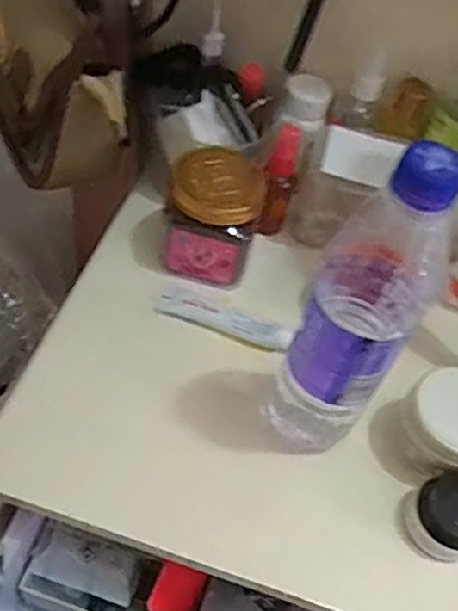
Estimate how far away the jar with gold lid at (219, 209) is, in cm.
50.7
